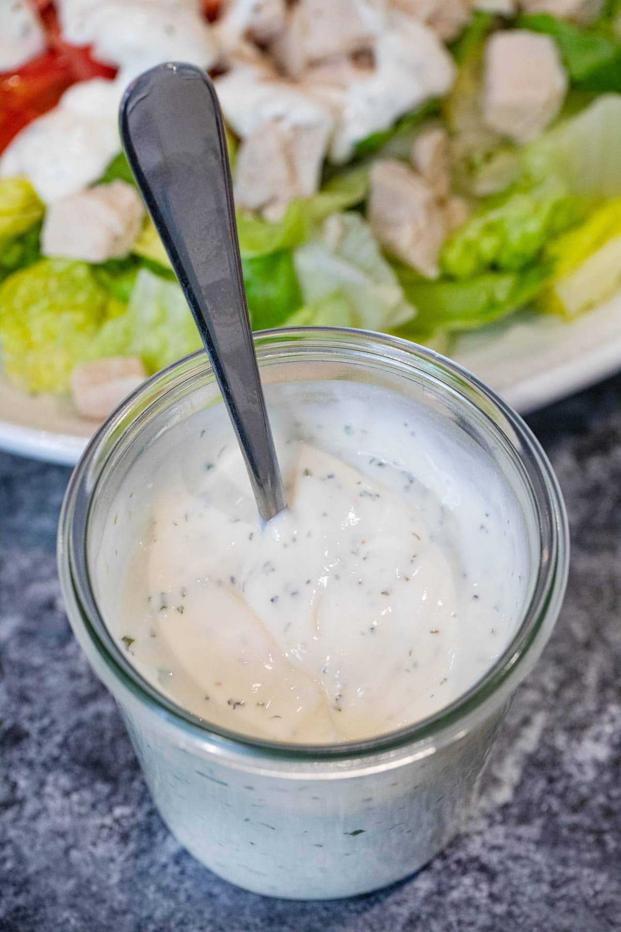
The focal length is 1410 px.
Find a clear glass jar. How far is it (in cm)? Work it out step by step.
Position in the image: (310, 785)
Opposite edges: (306, 897), (319, 328)
Size in the image = √((319 − 306)² + (897 − 328)²) = 569 px
Actual size ≈ 9.6 cm
Depth = focal length × actual size ÷ size in the image = 1410 × 9.6 ÷ 569 = 23.8 cm
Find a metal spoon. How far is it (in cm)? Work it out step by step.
Position in the image: (202, 242)
Opposite edges: (157, 66), (273, 513)
Size in the image = √((273 − 157)² + (513 − 66)²) = 462 px
Actual size ≈ 7.2 cm
Depth = focal length × actual size ÷ size in the image = 1410 × 7.2 ÷ 462 = 22.0 cm
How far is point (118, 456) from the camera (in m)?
0.247
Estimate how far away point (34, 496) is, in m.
0.328
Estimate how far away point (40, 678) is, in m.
0.297
